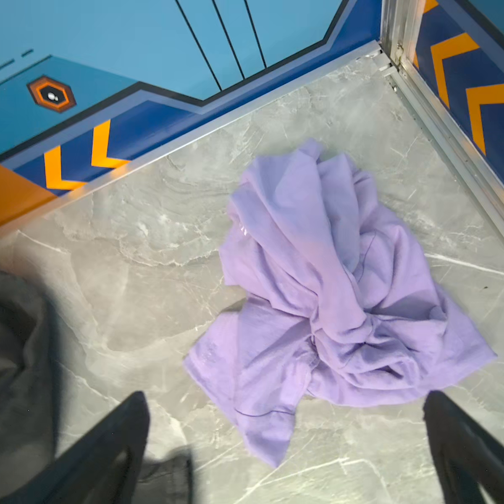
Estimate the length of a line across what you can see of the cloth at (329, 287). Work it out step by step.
Real size ≈ 26.6 cm
Endpoints: (195, 380), (410, 233)
Size in pixels = √((410 − 195)² + (380 − 233)²) = 260 px
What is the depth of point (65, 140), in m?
0.404
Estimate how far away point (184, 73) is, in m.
0.383
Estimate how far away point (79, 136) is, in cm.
40.6
